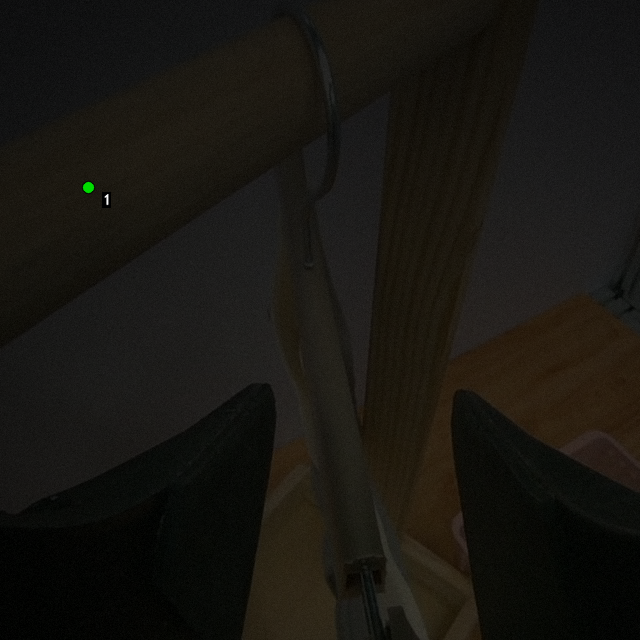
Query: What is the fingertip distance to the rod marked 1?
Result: 0.081 m
